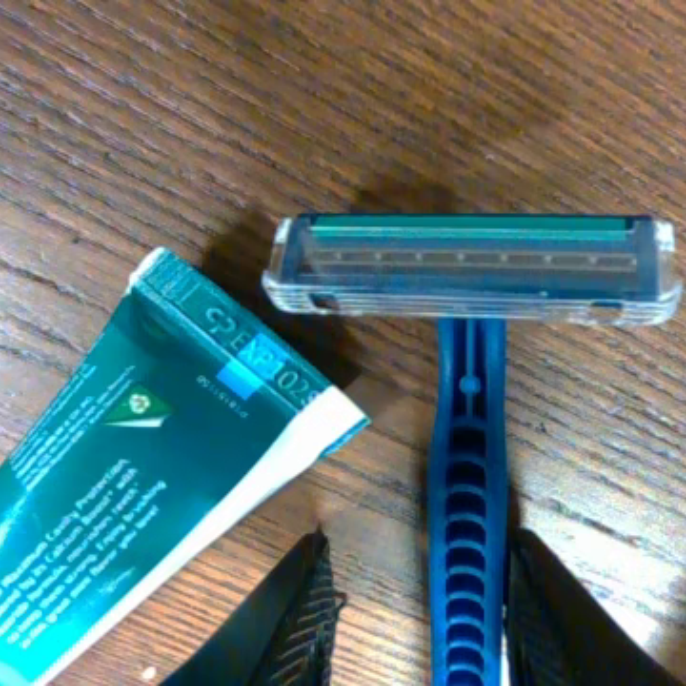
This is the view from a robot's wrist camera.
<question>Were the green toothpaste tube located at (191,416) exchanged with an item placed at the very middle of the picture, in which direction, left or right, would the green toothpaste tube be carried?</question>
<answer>right</answer>
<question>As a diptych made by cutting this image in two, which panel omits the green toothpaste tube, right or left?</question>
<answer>right</answer>
